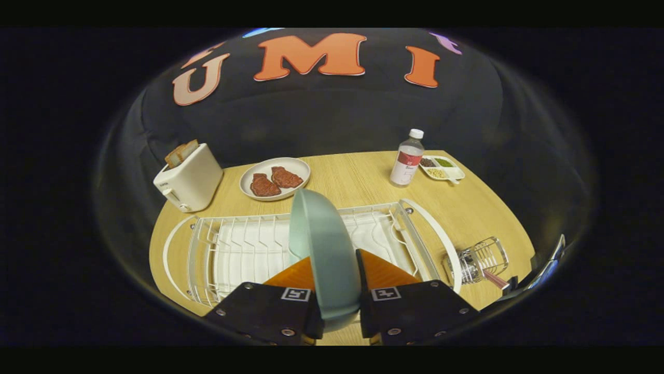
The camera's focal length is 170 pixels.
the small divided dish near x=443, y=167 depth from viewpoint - 471 millimeters
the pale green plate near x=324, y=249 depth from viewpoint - 91 millimeters
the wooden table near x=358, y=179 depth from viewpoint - 452 millimeters
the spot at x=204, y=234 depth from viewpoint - 304 millimeters
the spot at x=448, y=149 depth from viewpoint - 639 millimeters
